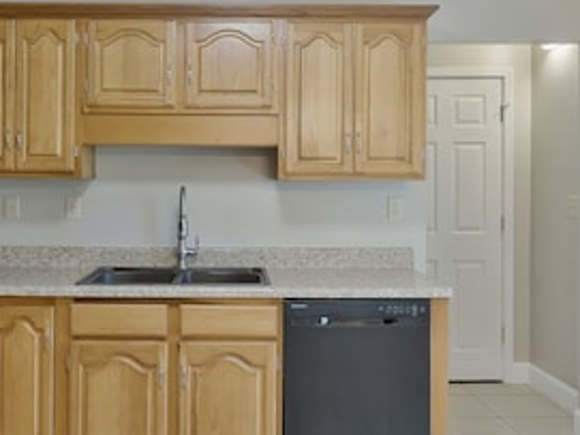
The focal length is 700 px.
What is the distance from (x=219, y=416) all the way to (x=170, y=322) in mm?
445

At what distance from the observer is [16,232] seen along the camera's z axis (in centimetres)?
345

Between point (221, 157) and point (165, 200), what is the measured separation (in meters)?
0.36

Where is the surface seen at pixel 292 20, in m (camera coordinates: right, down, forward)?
(0.00, -0.90, 3.23)

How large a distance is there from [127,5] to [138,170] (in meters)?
0.82

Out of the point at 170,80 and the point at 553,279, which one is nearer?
the point at 170,80

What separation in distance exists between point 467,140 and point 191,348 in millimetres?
2677

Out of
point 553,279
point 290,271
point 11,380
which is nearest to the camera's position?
point 11,380

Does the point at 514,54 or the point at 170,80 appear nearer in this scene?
the point at 170,80

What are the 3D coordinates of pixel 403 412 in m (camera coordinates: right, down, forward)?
(0.46, 0.81, 2.99)

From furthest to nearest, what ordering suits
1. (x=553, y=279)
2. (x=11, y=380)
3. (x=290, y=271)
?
(x=553, y=279) → (x=290, y=271) → (x=11, y=380)

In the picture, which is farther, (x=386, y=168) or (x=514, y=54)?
(x=514, y=54)

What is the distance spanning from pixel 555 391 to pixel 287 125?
98.2 inches

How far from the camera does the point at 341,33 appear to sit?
3251 millimetres

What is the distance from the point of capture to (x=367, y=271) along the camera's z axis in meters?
3.52

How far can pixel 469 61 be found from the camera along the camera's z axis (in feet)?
15.6

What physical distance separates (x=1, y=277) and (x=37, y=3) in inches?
50.4

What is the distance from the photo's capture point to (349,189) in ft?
11.8

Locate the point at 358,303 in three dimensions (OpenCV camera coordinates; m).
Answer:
(0.27, 0.35, 2.95)

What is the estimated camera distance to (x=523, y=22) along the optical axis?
12.0 ft

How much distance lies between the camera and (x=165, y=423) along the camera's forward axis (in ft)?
9.52

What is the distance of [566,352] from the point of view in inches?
171

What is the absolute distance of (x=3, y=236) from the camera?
3.45m
